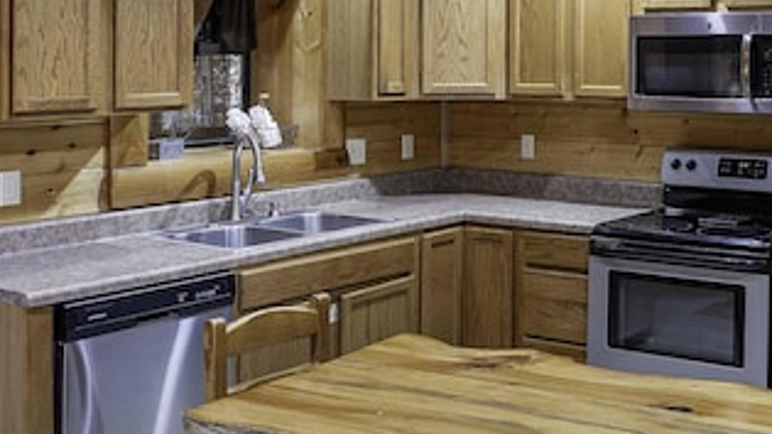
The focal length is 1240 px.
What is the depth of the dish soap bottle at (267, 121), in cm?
481.2
